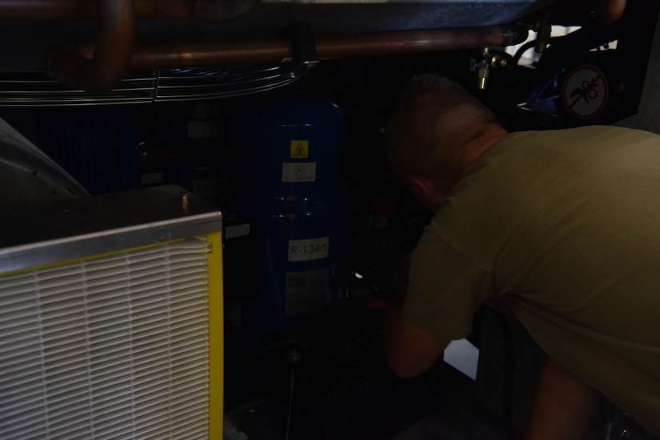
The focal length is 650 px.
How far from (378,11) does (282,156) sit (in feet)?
1.81

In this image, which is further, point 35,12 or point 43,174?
point 43,174

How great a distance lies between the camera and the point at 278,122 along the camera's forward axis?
135cm

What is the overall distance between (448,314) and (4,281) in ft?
2.10

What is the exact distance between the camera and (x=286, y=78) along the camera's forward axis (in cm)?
115

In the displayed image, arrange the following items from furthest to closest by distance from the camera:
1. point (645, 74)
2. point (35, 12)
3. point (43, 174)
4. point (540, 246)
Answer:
1. point (645, 74)
2. point (540, 246)
3. point (43, 174)
4. point (35, 12)

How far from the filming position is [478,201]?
95 centimetres

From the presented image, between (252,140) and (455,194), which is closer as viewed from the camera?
(455,194)

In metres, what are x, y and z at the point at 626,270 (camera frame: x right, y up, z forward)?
(0.40, -0.07, 0.88)

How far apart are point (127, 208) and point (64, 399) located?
194mm

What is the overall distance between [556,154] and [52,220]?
700 mm

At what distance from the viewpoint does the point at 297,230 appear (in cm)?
142

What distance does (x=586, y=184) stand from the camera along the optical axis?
92 centimetres

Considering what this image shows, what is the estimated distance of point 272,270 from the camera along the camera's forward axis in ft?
4.66

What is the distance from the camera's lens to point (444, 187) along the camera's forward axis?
3.84 feet

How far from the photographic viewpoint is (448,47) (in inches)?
40.3

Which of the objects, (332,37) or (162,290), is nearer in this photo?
(162,290)

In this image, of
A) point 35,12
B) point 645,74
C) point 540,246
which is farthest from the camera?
point 645,74

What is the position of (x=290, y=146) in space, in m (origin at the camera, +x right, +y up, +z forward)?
(-0.08, 0.16, 1.36)

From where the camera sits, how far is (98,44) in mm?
606

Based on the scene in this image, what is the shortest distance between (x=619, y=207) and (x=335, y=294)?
0.75 metres

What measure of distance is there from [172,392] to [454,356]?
1.34m

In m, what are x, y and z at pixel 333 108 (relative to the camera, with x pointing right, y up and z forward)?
(0.01, 0.24, 1.41)
